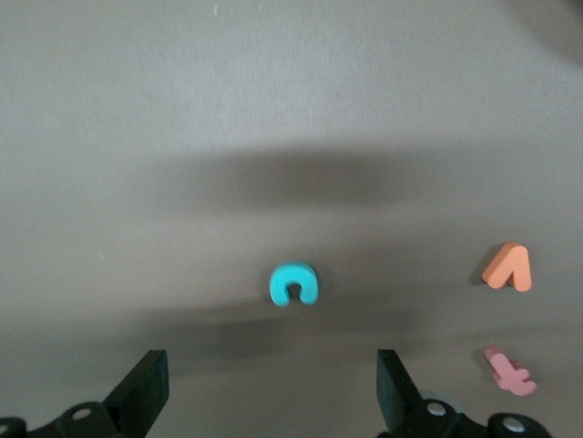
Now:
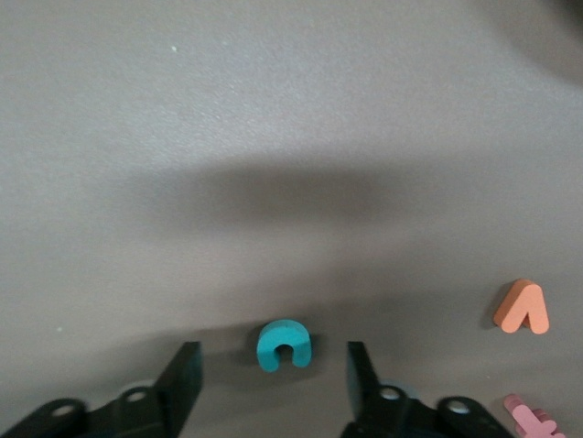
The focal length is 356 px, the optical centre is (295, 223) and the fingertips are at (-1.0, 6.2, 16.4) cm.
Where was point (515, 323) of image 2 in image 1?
[501, 280]
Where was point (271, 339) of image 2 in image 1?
[282, 277]
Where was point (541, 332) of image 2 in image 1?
[523, 290]
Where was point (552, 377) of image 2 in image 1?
[530, 332]
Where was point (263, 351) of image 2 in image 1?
[275, 288]
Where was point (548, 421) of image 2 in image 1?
[522, 370]
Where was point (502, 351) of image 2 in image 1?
[488, 306]
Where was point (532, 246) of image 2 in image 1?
[522, 212]
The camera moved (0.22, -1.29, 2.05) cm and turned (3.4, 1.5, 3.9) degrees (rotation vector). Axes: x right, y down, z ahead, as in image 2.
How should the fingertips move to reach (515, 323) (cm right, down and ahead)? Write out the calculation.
In image 1: (501, 280)
Lens distortion: small
Without the rotation = (501, 280) rotated by (-3.4, -1.5, -3.9) degrees = (495, 287)
Disparity in y = 287 - 323 = -36 px
Pixels from centre = 287 - 223 = 64 px
Depth = (focal length * move down - pixels from centre * move ahead) / disparity = (356 * (-1.29) - 64 * 2.05) / (-36) = (-459.24 - 131.2) / (-36) = -590.44 / (-36) = 16.4 cm
Right of the camera ≈ 10.3 cm
Down from the camera ≈ 4.7 cm
From the fingertips = (right, down, depth) - fingertips = (10.3, 4.7, 16.4) - (-1.0, 6.2, 16.4) = (11.3, -1.5, 0.0) cm
Is that point where the fingertips would close? no
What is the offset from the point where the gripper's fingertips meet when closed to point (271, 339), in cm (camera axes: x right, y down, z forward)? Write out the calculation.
In image 1: (282, 277)
Lens distortion: small
Without the rotation = (282, 277) rotated by (-3.4, -1.5, -3.9) degrees = (277, 300)
Disparity in y = 300 - 339 = -39 px
Pixels from centre = 300 - 223 = 77 px
Depth = (focal length * move down - pixels from centre * move ahead) / disparity = (356 * (-1.29) - 77 * 2.05) / (-39) = (-459.24 - 157.85) / (-39) = -617.09 / (-39) = 15.8 cm
Right of the camera = (x - centre x) * depth / focal length = (271 - 295) * 15.8 / 356 = -1.1 cm
Down from the camera = (y - centre y) * depth / focal length = (339 - 223) * 15.8 / 356 = 5.1 cm
From the fingertips = (right, down, depth) - fingertips = (-1.1, 5.1, 15.8) - (-1.0, 6.2, 16.4) = (-0.1, -1.1, -0.6) cm
Is that point where the fingertips would close? maybe
